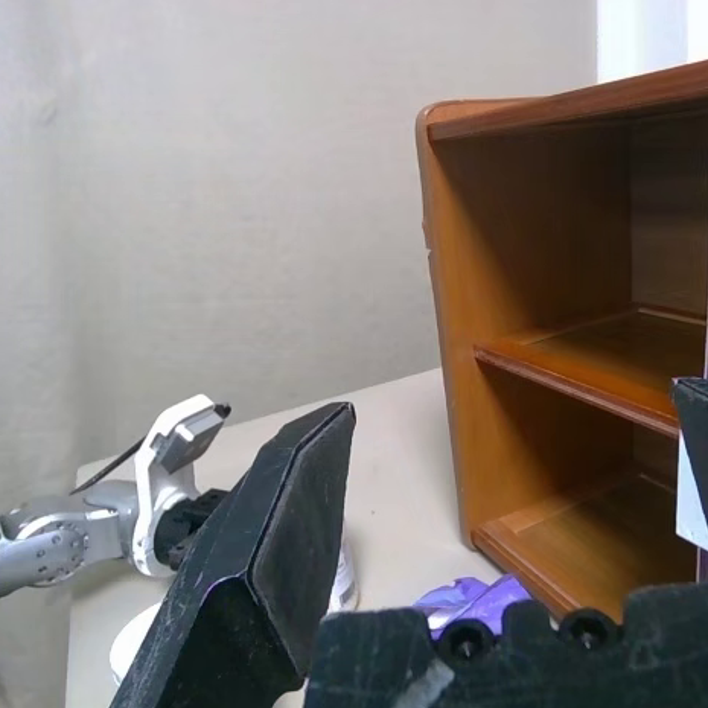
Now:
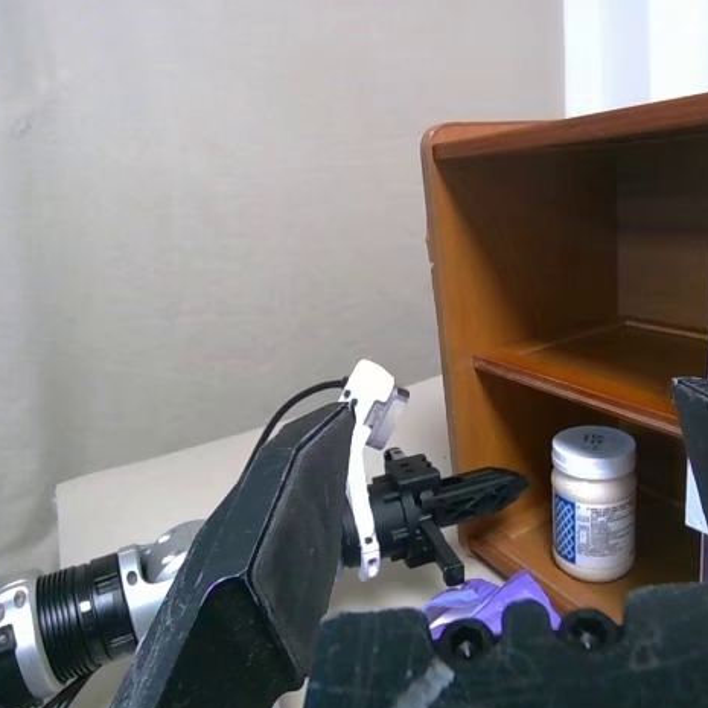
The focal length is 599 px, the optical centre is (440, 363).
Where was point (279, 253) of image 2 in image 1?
[301, 237]
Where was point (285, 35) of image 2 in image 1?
[305, 15]
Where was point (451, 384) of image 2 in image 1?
[450, 376]
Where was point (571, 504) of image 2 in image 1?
moved
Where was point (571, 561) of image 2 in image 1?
moved
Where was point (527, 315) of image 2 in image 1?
[537, 302]
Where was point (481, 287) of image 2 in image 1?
[487, 272]
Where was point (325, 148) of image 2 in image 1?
[346, 129]
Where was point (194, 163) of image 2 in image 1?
[215, 147]
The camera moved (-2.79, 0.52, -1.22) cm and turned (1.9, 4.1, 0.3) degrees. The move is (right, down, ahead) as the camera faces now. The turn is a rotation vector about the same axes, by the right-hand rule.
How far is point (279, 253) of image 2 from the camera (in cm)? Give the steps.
Same point in image 1: (301, 237)
Lens distortion: small
With the camera's turn undone = (301, 237) rotated by (-1.9, -4.1, -0.3) degrees = (255, 256)
Shift in x = 255 - 279 = -24 px
Pixels from centre = 255 - 440 = -185 px
Depth = (focal length * move right - pixels from centre * move ahead) / shift = (599 * (-2.79) - (-185) * (-1.22)) / (-24) = (-1671.21 - 225.7) / (-24) = -1896.91 / (-24) = 79.0 cm
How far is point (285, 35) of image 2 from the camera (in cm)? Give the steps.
Same point in image 1: (305, 15)
Lens distortion: small
With the camera's turn undone = (305, 15) rotated by (-1.9, -4.1, -0.3) degrees = (260, 36)
Shift in x = 260 - 285 = -25 px
Pixels from centre = 260 - 440 = -180 px
Depth = (focal length * move right - pixels from centre * move ahead) / shift = (599 * (-2.79) - (-180) * (-1.22)) / (-25) = (-1671.21 - 219.6) / (-25) = -1890.81 / (-25) = 75.6 cm
